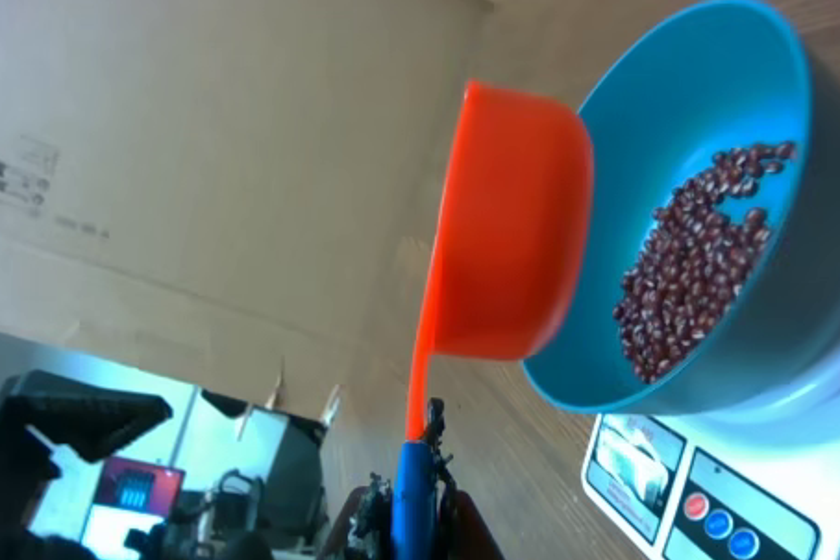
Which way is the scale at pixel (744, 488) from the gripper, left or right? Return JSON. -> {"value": "right"}
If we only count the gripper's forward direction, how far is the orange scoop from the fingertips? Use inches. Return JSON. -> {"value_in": 1.6}
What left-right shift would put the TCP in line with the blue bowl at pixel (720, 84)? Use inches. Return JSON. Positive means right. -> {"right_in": 4.9}
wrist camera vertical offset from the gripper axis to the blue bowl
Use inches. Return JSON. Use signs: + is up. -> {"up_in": 1.9}
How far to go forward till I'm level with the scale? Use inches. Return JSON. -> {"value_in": 4.7}
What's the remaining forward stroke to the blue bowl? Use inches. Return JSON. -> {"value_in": 8.1}
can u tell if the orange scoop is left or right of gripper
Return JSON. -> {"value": "right"}
